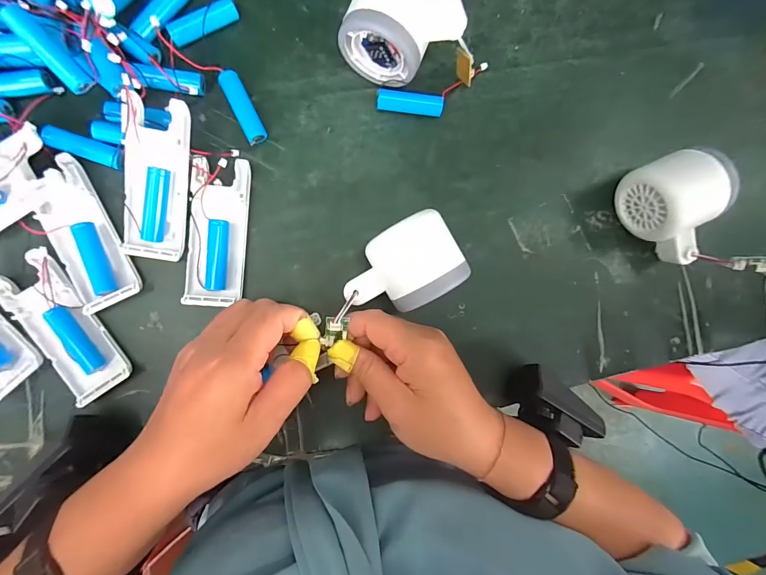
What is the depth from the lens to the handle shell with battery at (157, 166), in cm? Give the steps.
Opposite edges: (171, 98), (171, 261)
Physical size across the line of sight ≈ 11.2 cm
Size in the image = 261 - 98 = 163 px
Focal length ≈ 370 px
Depth = focal length · physical size / size in the image = 370 · 11.2 / 163 = 25.4 cm
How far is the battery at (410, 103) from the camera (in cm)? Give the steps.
Opposite edges: (376, 98), (443, 107)
Physical size across the line of sight ≈ 5.2 cm
Size in the image = √((443 - 376)² + (107 - 98)²) = 68 px
Depth = focal length · physical size / size in the image = 370 · 5.2 / 68 = 28.3 cm
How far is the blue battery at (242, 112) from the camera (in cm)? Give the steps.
Opposite edges: (223, 69), (260, 143)
Physical size across the line of sight ≈ 6.0 cm
Size in the image = √((260 - 223)² + (143 - 69)²) = 83 px
Depth = focal length · physical size / size in the image = 370 · 6.0 / 83 = 26.7 cm
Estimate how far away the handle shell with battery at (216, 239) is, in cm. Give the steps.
Opposite edges: (234, 158), (222, 306)
Physical size across the line of sight ≈ 10.8 cm
Size in the image = √((234 - 222)² + (306 - 158)²) = 148 px
Depth = focal length · physical size / size in the image = 370 · 10.8 / 148 = 27.0 cm
